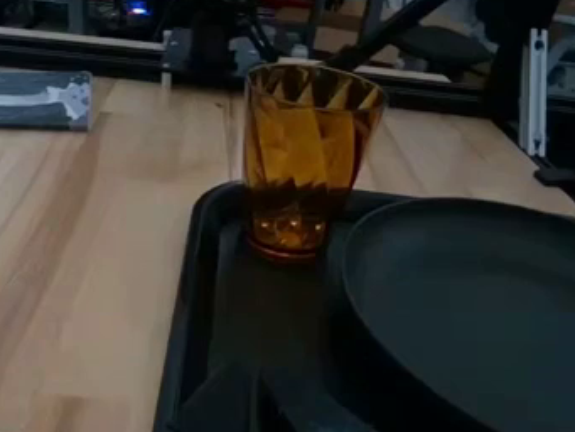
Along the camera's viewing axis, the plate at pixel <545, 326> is 374mm out.
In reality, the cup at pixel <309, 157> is 76mm wide.
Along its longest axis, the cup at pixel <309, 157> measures 130mm.
